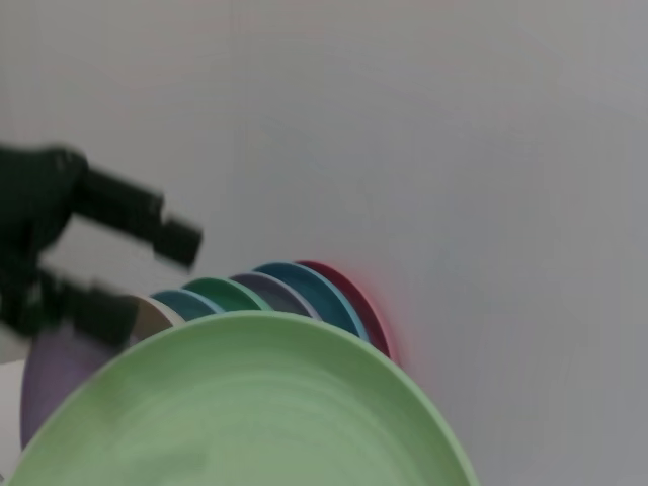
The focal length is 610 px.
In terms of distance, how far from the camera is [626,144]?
36.1 centimetres

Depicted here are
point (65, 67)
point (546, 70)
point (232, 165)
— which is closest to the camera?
point (546, 70)

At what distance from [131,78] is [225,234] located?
204 millimetres

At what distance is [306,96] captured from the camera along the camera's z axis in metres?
0.519

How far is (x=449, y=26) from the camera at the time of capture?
0.419 m

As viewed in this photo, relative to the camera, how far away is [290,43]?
1.708 feet

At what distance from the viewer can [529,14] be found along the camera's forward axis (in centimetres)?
38.1

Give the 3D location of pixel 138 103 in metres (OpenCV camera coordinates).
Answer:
(-0.207, -0.151, 0.663)

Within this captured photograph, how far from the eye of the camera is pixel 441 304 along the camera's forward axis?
0.462 meters

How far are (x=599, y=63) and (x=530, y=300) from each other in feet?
0.509

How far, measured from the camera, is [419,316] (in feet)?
1.566

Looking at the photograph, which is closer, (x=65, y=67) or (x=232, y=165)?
(x=232, y=165)

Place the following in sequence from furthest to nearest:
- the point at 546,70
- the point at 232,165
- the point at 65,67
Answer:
1. the point at 65,67
2. the point at 232,165
3. the point at 546,70

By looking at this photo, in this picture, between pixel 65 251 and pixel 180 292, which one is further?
pixel 65 251

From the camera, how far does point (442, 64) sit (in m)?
0.428

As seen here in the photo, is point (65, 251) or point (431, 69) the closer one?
point (431, 69)

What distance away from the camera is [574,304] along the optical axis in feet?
1.301

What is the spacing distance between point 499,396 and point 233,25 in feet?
1.277

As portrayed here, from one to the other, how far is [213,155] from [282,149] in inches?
3.77

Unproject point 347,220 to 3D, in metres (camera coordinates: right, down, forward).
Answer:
(0.014, -0.020, 0.511)

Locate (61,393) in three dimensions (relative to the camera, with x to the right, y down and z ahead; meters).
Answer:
(-0.189, 0.105, 0.435)

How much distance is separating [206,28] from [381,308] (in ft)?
1.022

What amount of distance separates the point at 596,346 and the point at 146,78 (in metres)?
0.502
